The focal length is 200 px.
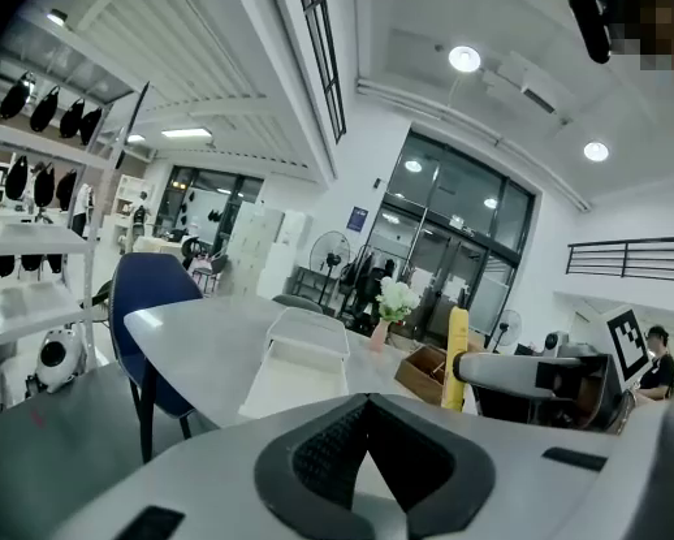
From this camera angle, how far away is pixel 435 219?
377.5 centimetres

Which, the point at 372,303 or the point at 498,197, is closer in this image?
the point at 372,303

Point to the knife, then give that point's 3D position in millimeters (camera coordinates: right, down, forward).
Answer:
(457,357), at (99, 71, 133)

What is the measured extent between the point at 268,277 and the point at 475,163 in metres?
5.225

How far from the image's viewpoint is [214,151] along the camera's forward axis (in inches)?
166.36

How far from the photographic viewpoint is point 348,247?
3.766 metres

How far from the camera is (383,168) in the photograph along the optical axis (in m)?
3.786

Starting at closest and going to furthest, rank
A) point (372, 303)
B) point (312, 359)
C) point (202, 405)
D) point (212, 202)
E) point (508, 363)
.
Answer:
point (508, 363), point (202, 405), point (312, 359), point (372, 303), point (212, 202)

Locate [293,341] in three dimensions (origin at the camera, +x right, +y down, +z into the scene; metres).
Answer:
(-0.102, 0.161, 0.428)

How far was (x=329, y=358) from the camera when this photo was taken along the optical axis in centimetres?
43.5

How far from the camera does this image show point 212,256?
445.8cm

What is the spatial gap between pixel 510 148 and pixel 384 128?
2809mm

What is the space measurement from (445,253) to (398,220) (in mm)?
1218

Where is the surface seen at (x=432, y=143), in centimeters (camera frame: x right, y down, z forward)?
(212.9, -303.4, 392.8)

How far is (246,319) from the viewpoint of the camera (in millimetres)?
655

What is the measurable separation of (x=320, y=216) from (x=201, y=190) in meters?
3.474

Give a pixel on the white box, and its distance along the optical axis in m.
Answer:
[293,359], 0.441 m

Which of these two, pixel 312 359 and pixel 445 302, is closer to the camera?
pixel 312 359

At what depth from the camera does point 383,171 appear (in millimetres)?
3786
